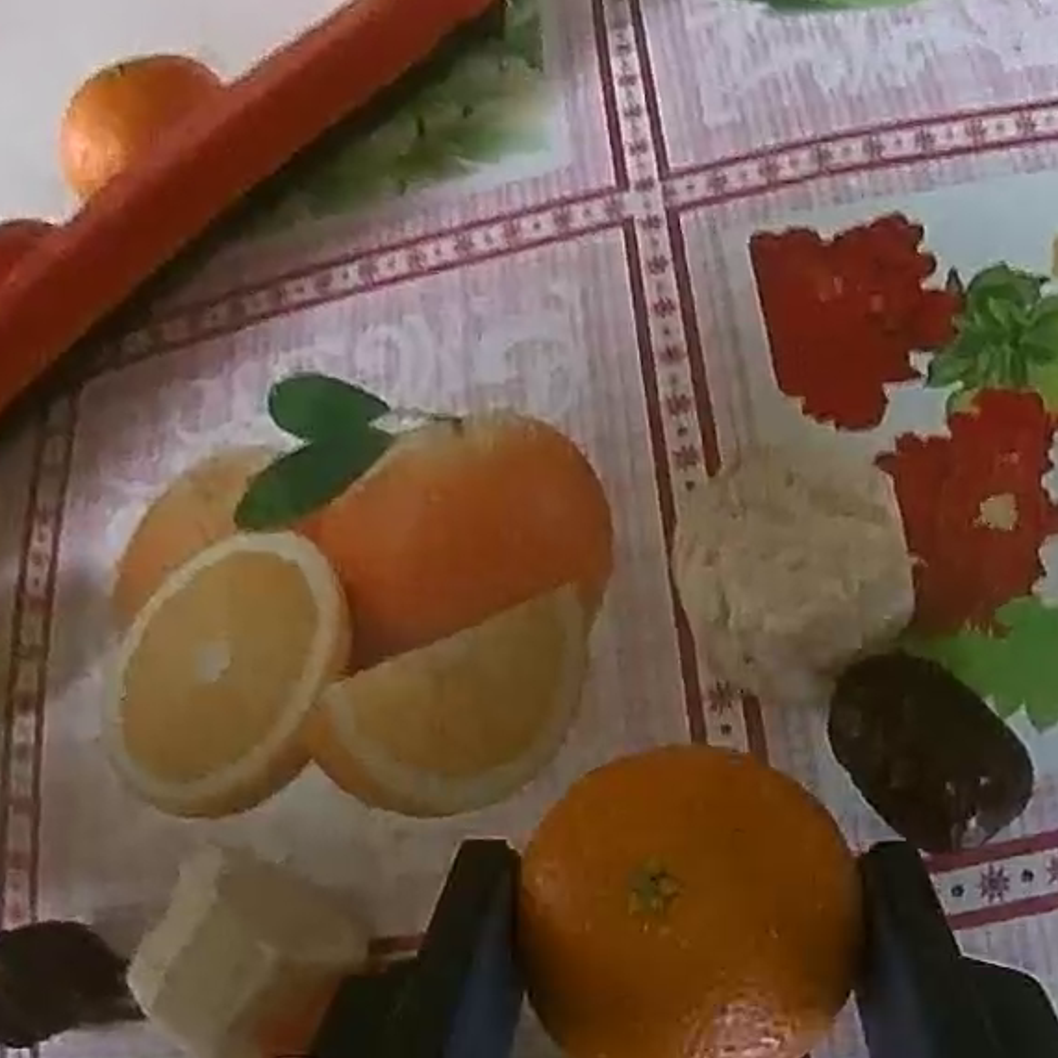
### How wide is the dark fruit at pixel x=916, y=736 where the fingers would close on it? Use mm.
Roughly 19 millimeters.

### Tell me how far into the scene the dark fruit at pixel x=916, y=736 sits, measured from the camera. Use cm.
Depth: 13.1 centimeters.

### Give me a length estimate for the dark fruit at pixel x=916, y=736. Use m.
Roughly 0.027 meters at its longest.

